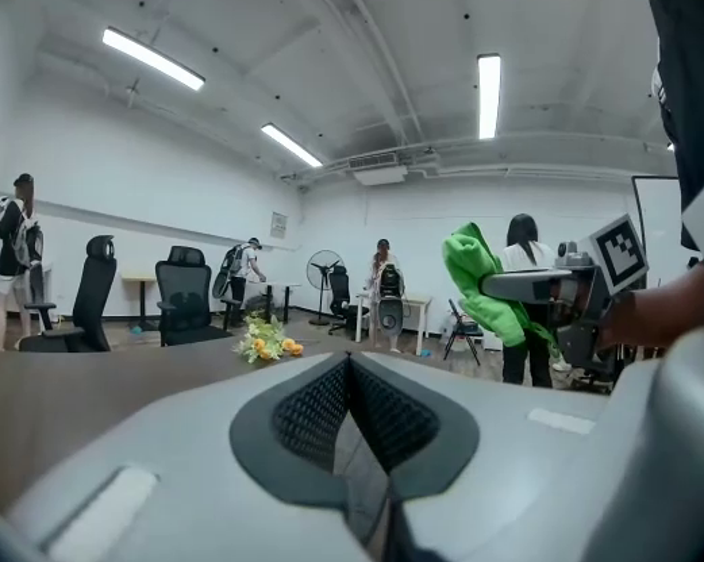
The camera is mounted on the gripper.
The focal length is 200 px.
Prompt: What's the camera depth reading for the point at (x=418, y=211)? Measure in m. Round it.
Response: ~3.5 meters

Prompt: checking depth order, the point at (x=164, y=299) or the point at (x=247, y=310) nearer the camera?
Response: the point at (x=164, y=299)

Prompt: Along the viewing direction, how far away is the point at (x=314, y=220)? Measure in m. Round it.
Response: ~4.5 meters

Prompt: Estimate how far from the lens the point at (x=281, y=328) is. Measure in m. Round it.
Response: ~0.8 meters

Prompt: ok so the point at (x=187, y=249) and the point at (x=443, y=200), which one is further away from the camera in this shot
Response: the point at (x=443, y=200)

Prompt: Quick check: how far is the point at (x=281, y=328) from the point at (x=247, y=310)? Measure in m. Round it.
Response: ~3.3 meters

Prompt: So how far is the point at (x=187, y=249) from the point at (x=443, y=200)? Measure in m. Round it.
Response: ~3.8 meters

